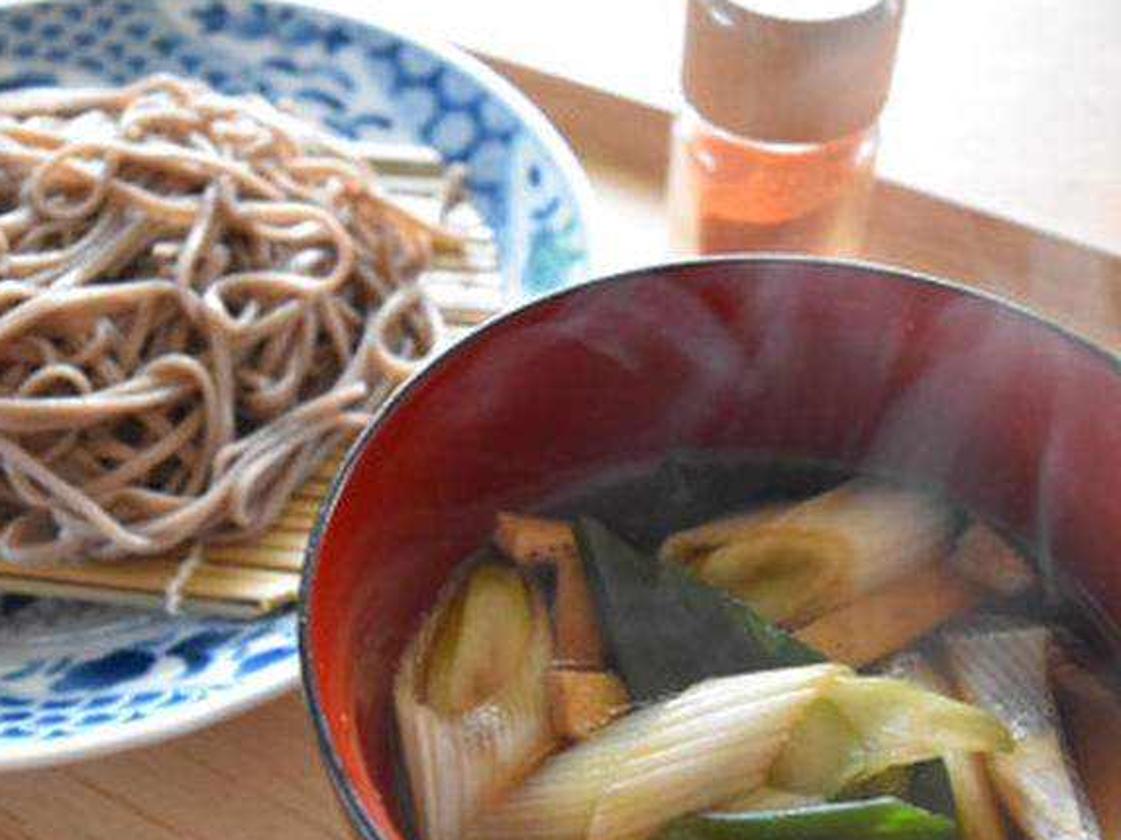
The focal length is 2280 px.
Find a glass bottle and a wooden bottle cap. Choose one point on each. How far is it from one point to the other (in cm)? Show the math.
Glass bottle: at (780, 112), depth ≈ 35.0 cm
Wooden bottle cap: at (792, 46), depth ≈ 34.0 cm
Offset in the image plane ≈ 0.8 cm
Depth offset = 35.0 - 34.0 = 1.0 cm
Distance = √(offset in the image plane² + depth offset²) = √(0.8² + 1.0²) = 1.3 cm
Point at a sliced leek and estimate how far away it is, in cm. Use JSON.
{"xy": [723, 758], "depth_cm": 26.8}
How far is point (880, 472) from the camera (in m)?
0.31
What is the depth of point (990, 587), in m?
0.30
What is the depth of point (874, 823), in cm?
26.1
